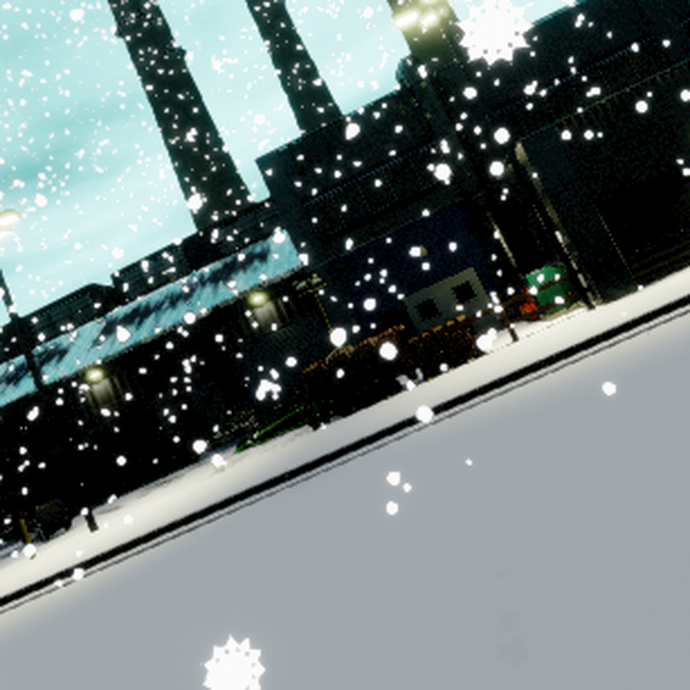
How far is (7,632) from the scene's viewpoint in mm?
14470

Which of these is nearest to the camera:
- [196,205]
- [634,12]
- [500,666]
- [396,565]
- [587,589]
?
[500,666]

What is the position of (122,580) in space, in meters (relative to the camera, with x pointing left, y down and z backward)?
(4.24, 4.30, -14.32)

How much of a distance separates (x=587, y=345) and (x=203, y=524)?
9.01 meters

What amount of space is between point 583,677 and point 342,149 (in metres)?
25.3

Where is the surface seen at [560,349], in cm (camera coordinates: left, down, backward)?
(-448, -4, -1563)

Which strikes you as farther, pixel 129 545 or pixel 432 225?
pixel 432 225

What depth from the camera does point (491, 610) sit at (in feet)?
20.7

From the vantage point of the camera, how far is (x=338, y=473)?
595 inches

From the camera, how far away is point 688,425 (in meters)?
8.45

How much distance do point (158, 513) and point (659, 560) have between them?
50.6 feet

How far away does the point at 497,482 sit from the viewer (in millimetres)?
9643

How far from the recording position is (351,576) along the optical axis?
28.4 feet

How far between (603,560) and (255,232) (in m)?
34.8

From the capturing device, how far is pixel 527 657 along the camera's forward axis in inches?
213

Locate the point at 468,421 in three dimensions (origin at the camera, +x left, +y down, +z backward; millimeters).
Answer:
(-2295, 1316, -14258)

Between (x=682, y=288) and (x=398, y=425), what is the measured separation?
22.9 ft

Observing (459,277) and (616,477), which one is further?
(459,277)

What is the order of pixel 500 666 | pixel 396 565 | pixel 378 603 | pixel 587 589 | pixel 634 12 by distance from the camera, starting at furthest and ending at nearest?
pixel 634 12 → pixel 396 565 → pixel 378 603 → pixel 587 589 → pixel 500 666

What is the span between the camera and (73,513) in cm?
3176

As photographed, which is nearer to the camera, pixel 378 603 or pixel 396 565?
pixel 378 603

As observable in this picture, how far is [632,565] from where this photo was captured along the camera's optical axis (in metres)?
5.98

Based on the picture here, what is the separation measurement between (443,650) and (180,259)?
36.0m
